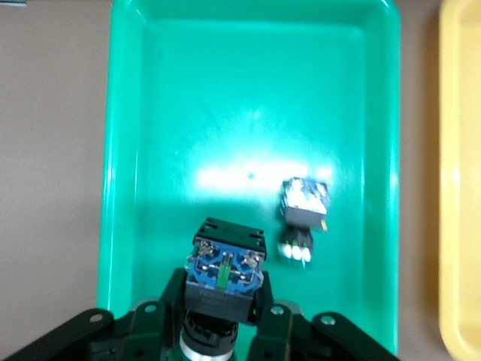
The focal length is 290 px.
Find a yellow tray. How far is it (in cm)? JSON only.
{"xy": [460, 231], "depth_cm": 26.7}
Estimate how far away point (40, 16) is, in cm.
27.3
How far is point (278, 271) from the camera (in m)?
0.265
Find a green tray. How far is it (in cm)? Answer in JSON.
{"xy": [236, 97], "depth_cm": 27.2}
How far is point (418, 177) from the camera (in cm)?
26.8
